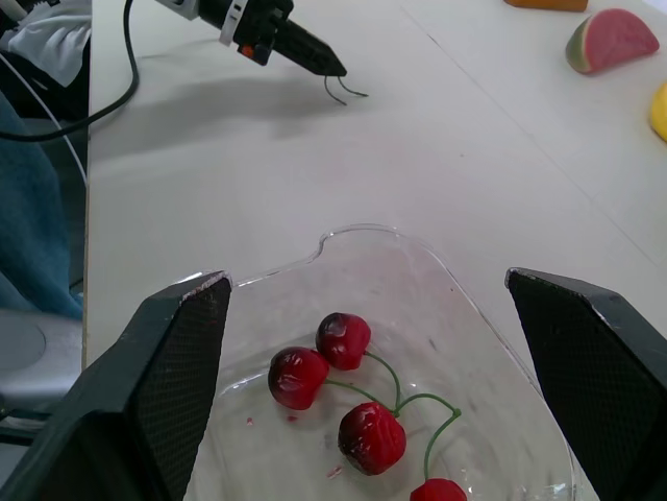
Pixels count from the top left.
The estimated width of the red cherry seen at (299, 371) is 2.7 cm.
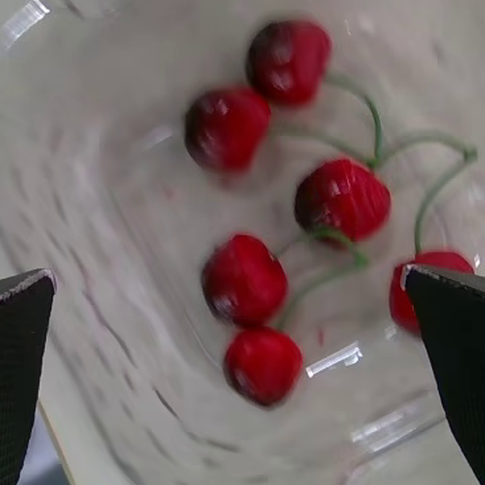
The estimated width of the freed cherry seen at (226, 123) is 2.9 cm.
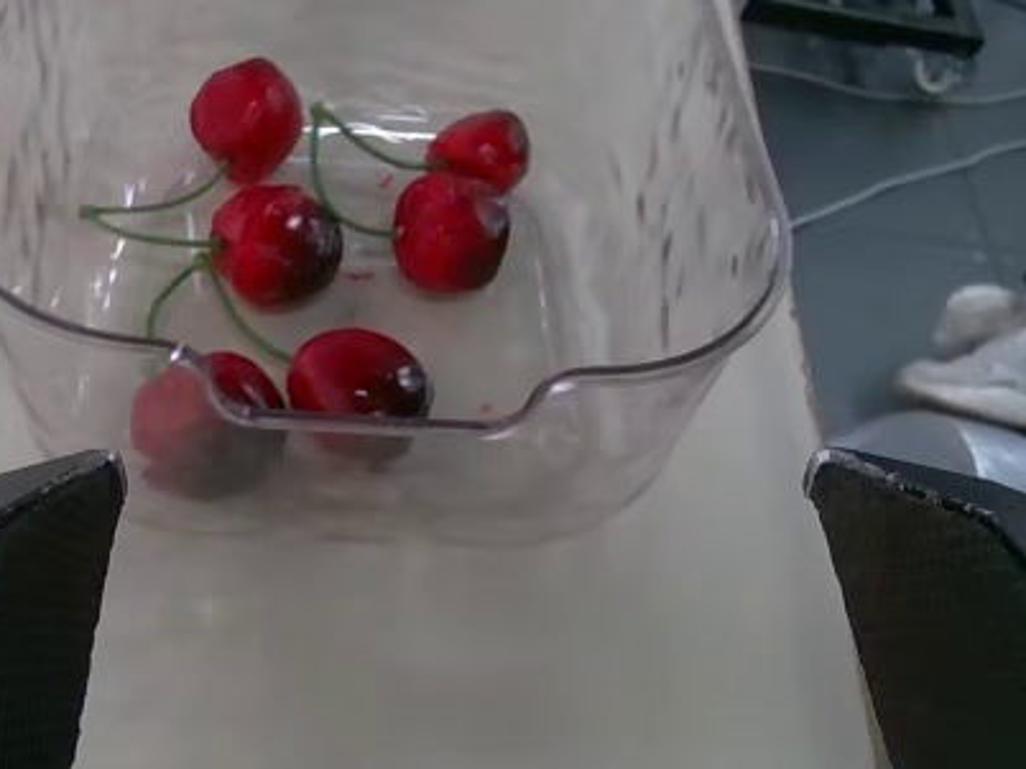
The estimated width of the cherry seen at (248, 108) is 2.8 cm.
